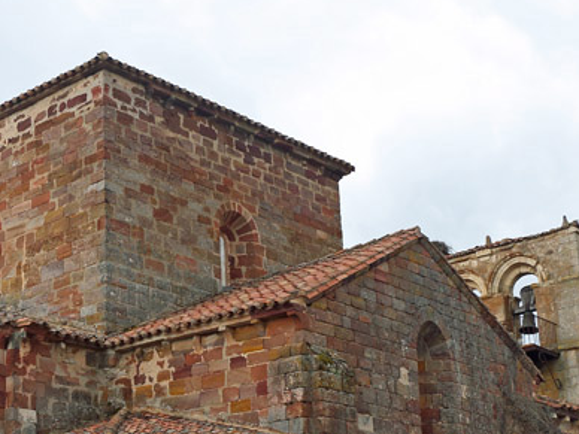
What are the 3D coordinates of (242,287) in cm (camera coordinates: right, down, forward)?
(-72, 107, 1630)

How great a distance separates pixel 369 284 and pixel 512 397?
11.8 ft

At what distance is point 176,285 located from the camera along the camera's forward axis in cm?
1686

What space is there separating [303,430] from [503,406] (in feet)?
15.7

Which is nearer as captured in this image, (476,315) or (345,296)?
(345,296)

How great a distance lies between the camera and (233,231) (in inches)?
735

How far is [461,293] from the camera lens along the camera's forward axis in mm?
16321

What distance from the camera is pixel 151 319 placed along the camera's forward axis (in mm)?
15658

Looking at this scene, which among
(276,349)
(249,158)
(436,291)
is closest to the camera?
(276,349)

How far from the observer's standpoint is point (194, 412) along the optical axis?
44.5 feet

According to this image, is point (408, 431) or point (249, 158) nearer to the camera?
point (408, 431)

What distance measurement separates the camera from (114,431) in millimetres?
11648

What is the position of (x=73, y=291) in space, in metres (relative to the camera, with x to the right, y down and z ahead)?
(-3.27, 1.12, 15.91)

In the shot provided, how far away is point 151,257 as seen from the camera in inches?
653

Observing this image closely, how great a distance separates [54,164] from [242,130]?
11.8ft

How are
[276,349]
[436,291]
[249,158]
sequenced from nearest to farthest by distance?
[276,349] < [436,291] < [249,158]

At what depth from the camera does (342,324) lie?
13.8 meters

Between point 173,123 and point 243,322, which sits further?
point 173,123

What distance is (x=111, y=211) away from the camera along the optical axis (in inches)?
639

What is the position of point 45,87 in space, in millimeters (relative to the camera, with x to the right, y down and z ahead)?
(-4000, -2145, 17373)

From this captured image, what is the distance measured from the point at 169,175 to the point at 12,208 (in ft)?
8.83

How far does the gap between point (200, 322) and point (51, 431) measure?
7.99 ft

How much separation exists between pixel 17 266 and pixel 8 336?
3.77 metres
